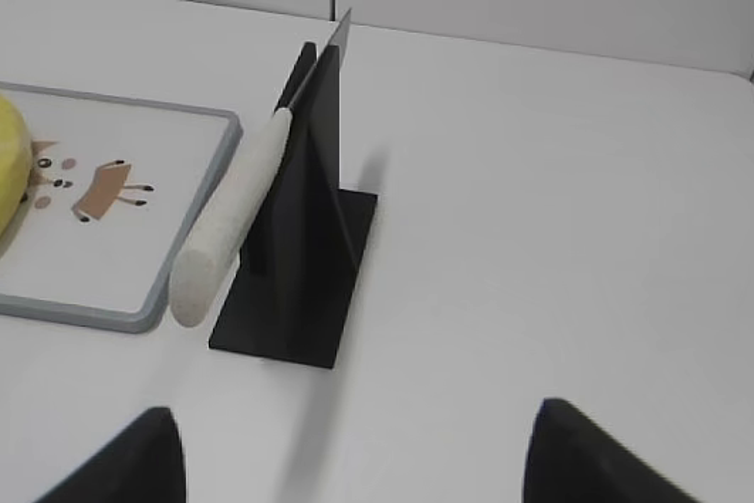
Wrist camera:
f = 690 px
Query: Give me the side offset to the black knife stand located at 301,252, measured from the fingertips. Use a full sentence.
Result: Lining my fingers up with the black knife stand located at 301,252 takes a sideways move of 2.9 cm to the left.
Query: how far is the black knife stand located at 301,252 in front of gripper along the direction its pointing
Use a full sentence.
Result: The approach depth from the fingertips to the black knife stand located at 301,252 is about 29.1 cm.
Query: how much do we shift the wrist sideways to center the fingers on the knife handle located at 219,230
Use a full sentence.
Result: The off-center distance of the knife handle located at 219,230 from the gripper centerline is 5.4 cm to the left.
